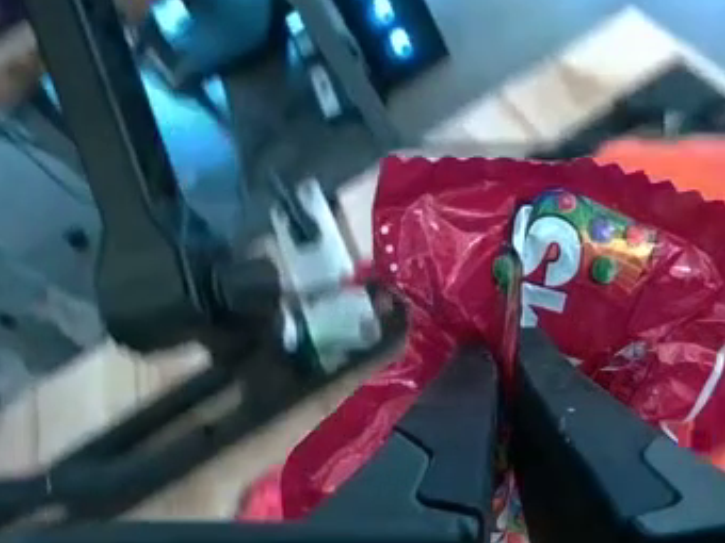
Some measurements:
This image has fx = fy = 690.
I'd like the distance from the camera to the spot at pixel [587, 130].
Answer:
51.9cm
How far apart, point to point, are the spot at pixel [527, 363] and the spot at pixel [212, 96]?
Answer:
248.9cm
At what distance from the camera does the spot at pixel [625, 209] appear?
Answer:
9.8cm
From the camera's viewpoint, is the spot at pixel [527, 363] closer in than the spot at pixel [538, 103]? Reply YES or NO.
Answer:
YES
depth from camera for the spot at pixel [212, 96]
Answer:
244.8cm
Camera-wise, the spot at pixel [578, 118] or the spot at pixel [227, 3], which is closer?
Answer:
the spot at pixel [578, 118]
